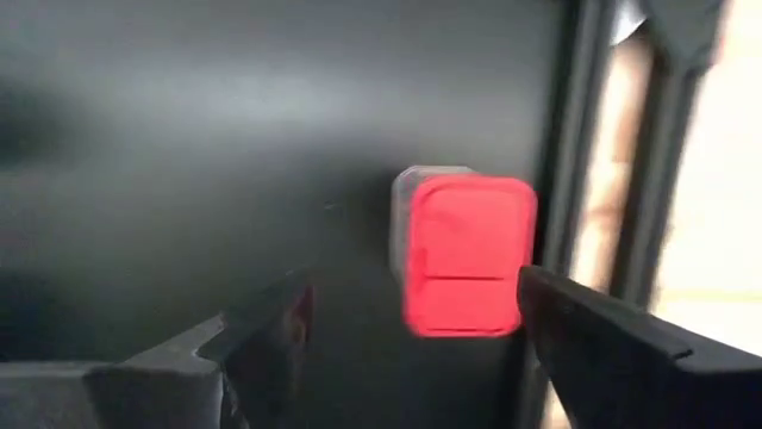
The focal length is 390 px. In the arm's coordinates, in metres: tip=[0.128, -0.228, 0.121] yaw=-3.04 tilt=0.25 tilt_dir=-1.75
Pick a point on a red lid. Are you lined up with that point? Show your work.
Red lid: pixel (448, 267)
Where the gripper would land: (388, 224)
Offset right in the picture ≈ 0.016 m
Offset up in the picture ≈ -0.005 m
Picture right, in the arm's axes = (cos(yaw), sin(yaw)) = (cos(-3.04), sin(-3.04)) = (-0.995, -0.101)
Picture up, in the arm's axes = (-sin(yaw), cos(yaw)) = (0.101, -0.995)
Move = offset right * picture right + offset up * picture up = 0.016 * (-0.995, -0.101) + (-0.005) * (0.101, -0.995) = (-0.016, 0.003) m
New position = tip + move = (0.128, -0.228) + (-0.016, 0.003) = (0.112, -0.225) m
Length of the move = sqrt((-0.016)^2 + 0.003^2) = 0.016 m
Lined up (within 0.02 m)? 0.016 < 0.02, so yes
